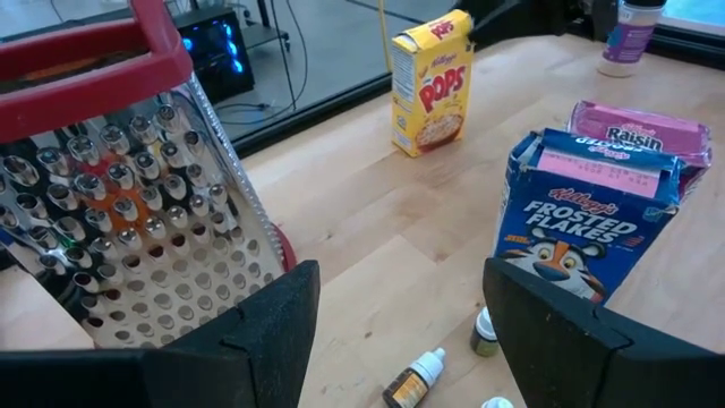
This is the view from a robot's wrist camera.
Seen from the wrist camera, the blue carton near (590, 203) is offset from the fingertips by 105mm to the right.
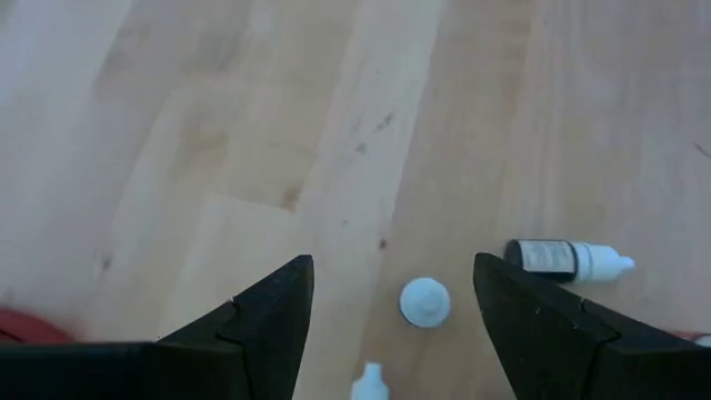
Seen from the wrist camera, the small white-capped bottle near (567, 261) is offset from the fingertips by 70mm to the right.
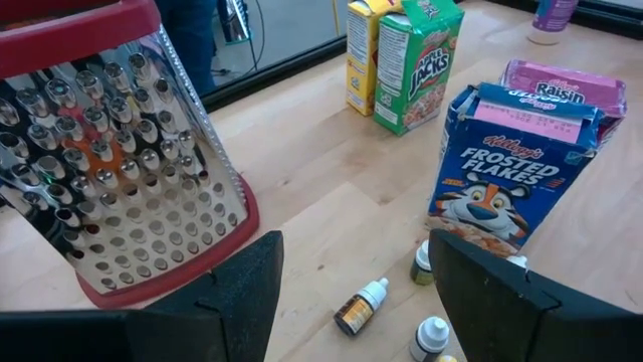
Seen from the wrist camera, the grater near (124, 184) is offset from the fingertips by 133mm to the left.
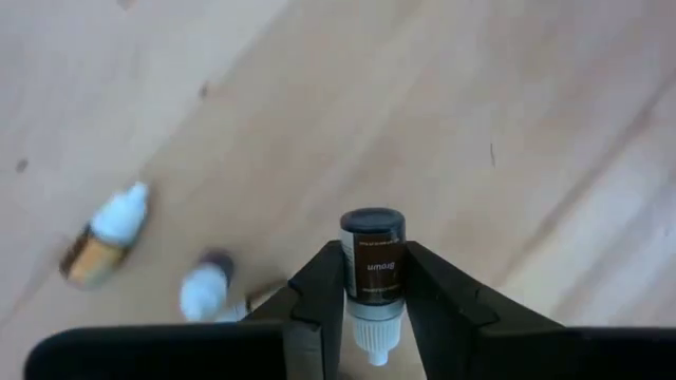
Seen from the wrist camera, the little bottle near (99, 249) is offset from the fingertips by 109mm to the left.
